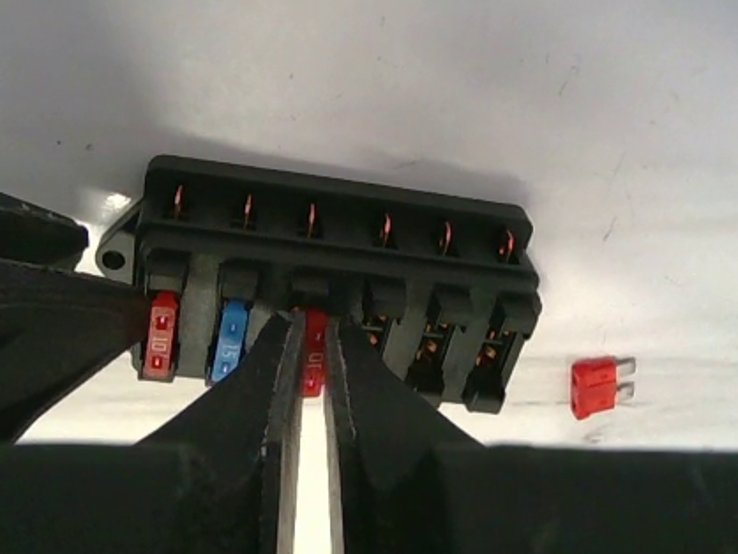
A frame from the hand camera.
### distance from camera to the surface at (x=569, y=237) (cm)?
around 17.8cm

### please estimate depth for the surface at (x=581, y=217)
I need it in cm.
around 17.4cm

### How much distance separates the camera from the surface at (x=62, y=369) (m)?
around 0.120m

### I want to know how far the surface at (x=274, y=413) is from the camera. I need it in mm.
around 91mm

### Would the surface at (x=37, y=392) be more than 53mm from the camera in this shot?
yep

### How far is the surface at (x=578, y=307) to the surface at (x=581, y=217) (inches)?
around 1.2in

